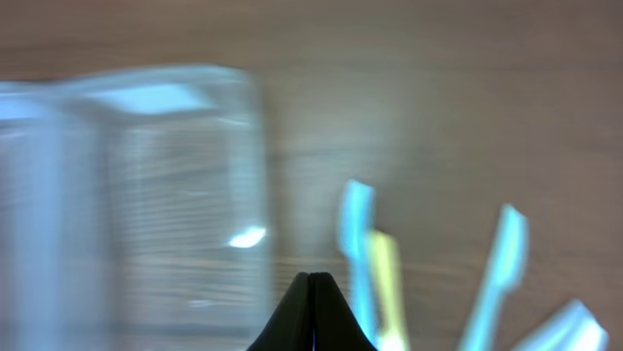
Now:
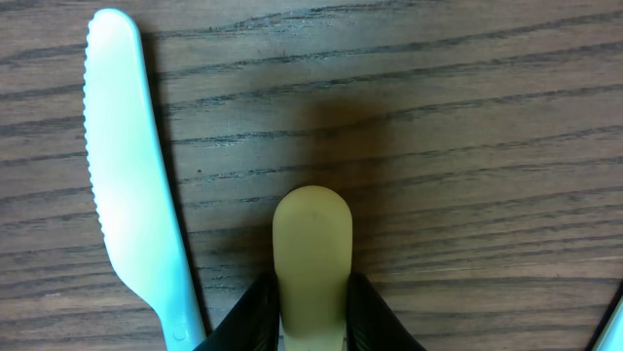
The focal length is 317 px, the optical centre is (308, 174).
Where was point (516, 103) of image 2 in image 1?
[455, 206]
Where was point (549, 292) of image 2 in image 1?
[473, 266]
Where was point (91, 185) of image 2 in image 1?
[336, 222]
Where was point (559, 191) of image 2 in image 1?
[472, 232]
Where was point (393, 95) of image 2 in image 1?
[420, 202]
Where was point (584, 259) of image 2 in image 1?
[483, 255]
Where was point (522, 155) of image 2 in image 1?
[459, 221]
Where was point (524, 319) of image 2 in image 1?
[466, 275]
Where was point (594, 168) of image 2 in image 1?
[482, 226]
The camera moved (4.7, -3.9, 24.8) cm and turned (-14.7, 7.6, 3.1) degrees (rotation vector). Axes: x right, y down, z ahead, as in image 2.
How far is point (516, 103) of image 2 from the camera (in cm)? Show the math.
Same point in image 1: (455, 206)
Lens distortion: small
Corrected for the turn = (455, 206) rotated by (14.7, -7.6, -3.1) degrees = (407, 118)
Parallax in x = 407 - 516 = -109 px
Pixels from centre = 407 - 308 = 99 px
Depth = (focal length * move right - pixels from centre * move ahead) / parallax = (317 * 4.7 - 99 * 24.8) / (-109) = (1489.9 - 2455.2) / (-109) = -965.3 / (-109) = 8.9 cm
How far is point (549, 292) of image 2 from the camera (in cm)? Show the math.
Same point in image 1: (473, 266)
Lens distortion: small
Corrected for the turn = (473, 266) rotated by (14.7, -7.6, -3.1) degrees = (420, 172)
Parallax in x = 420 - 549 = -129 px
Pixels from centre = 420 - 308 = 112 px
Depth = (focal length * move right - pixels from centre * move ahead) / parallax = (317 * 4.7 - 112 * 24.8) / (-129) = (1489.9 - 2777.6) / (-129) = -1287.7 / (-129) = 10.0 cm
